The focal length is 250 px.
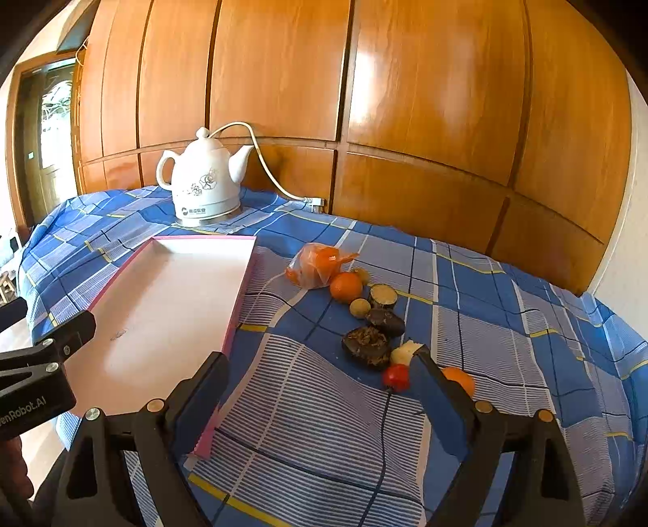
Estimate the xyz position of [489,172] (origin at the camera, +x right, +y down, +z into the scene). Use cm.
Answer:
(35.0, -22.9, 38.6)

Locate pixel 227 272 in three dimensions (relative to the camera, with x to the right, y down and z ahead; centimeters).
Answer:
(-12.4, -1.6, 32.0)

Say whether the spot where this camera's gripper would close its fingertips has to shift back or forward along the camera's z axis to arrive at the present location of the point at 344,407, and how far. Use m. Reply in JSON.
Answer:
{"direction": "forward", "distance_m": 0.046}

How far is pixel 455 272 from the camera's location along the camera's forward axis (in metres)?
0.39

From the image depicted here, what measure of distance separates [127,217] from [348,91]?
1.831 feet

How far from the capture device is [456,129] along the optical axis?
368 mm

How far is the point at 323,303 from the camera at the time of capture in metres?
0.30

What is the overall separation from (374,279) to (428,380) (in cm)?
27.0

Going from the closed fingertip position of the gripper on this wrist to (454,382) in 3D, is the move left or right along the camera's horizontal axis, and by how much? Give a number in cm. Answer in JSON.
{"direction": "right", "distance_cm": 5.0}

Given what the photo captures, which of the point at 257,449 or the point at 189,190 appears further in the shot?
the point at 189,190

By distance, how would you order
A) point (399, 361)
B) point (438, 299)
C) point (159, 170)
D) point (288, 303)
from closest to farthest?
point (399, 361) < point (288, 303) < point (438, 299) < point (159, 170)

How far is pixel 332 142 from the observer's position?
48.1 centimetres

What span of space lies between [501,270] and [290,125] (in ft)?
1.78

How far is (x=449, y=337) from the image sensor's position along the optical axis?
0.878 feet

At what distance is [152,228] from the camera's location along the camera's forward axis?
437 mm

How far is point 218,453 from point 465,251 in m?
0.55

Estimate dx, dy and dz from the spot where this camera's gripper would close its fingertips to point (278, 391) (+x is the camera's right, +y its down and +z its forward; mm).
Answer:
(-33, 50, 57)

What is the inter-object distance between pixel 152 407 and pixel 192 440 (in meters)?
0.02

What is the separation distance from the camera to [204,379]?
3.22 inches

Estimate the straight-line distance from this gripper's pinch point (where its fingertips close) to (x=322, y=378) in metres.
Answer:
0.08

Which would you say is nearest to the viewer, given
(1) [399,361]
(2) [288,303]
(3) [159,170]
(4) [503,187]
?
(1) [399,361]

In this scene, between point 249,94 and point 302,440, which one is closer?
point 302,440

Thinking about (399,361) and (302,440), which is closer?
(302,440)

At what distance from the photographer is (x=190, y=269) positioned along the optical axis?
318mm

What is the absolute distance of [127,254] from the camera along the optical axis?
349mm

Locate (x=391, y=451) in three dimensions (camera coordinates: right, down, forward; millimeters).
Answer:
(56, 130, 155)

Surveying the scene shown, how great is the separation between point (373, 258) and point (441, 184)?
0.24 m
